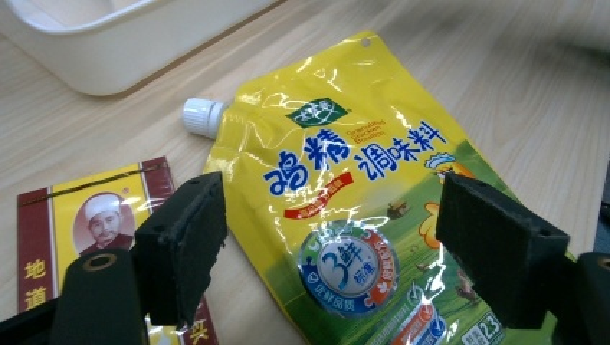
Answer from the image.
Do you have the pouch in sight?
Yes.

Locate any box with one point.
[58, 232]

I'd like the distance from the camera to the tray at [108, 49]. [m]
0.158

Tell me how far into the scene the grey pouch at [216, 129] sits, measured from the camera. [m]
Not visible.

